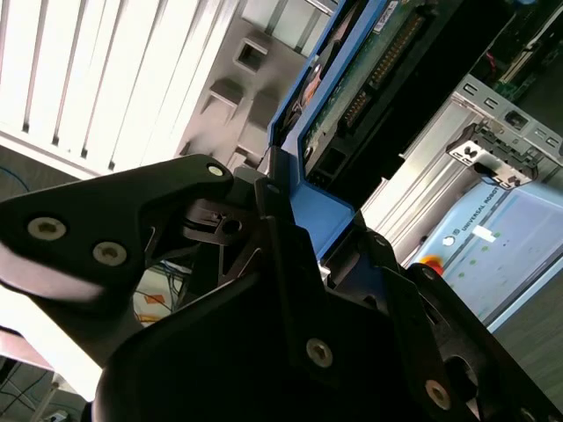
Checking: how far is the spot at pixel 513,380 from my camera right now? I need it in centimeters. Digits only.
8.9
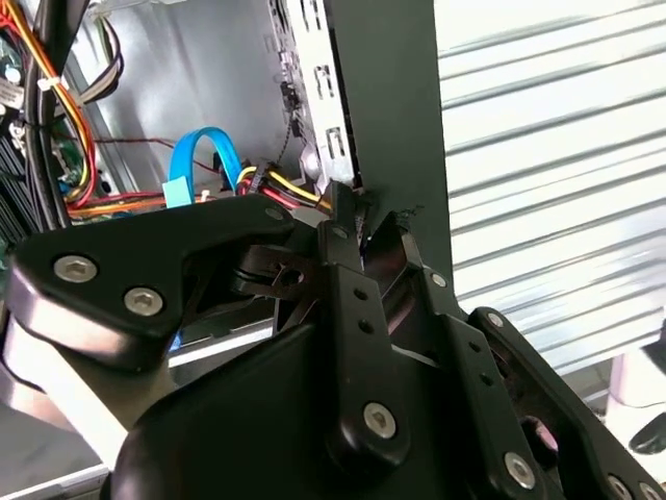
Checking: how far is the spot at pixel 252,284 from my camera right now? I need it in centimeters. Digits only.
10.5
